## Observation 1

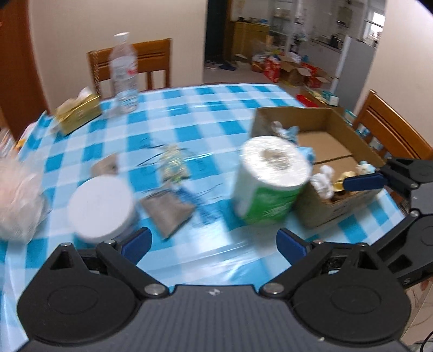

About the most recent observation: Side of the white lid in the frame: left.
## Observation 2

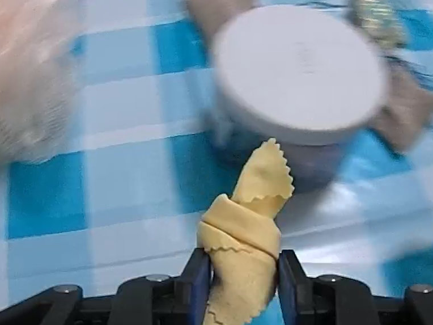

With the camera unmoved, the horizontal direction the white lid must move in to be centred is left.
